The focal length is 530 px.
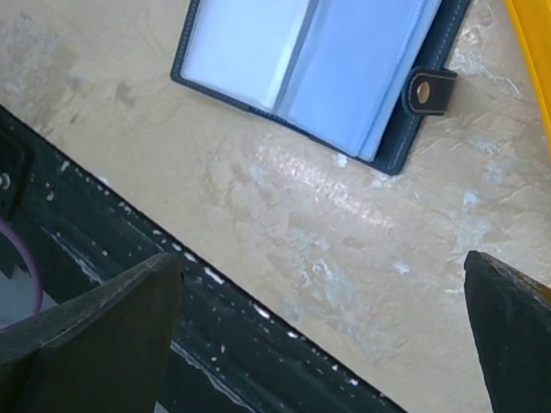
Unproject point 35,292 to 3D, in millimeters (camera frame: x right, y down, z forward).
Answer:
(-199, 72, 457)

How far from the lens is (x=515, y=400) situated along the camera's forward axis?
106mm

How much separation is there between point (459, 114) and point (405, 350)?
13.1 centimetres

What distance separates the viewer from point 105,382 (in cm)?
10.4

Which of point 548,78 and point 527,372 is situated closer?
point 527,372

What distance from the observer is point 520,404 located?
104mm

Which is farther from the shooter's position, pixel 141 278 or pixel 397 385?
pixel 397 385

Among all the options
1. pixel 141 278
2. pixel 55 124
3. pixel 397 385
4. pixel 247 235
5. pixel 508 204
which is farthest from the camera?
pixel 55 124

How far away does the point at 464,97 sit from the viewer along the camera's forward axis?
0.849ft

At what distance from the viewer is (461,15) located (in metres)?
0.253

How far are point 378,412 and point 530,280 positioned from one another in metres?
0.211

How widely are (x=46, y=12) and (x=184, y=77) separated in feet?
0.620

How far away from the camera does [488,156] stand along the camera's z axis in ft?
0.835

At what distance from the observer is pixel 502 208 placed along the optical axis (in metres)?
0.253

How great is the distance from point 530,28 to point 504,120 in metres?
0.054

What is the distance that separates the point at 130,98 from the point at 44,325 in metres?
0.318

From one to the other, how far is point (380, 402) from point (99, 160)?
270 millimetres

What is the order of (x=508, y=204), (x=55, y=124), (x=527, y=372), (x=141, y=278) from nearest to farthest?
1. (x=527, y=372)
2. (x=141, y=278)
3. (x=508, y=204)
4. (x=55, y=124)

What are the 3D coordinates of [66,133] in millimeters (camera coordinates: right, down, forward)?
(-166, -58, 435)

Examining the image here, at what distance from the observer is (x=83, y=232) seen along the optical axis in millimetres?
428

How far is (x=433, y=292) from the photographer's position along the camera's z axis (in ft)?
0.907

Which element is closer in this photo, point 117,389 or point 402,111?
point 117,389

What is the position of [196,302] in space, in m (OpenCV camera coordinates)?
(-0.053, 0.065, 0.367)
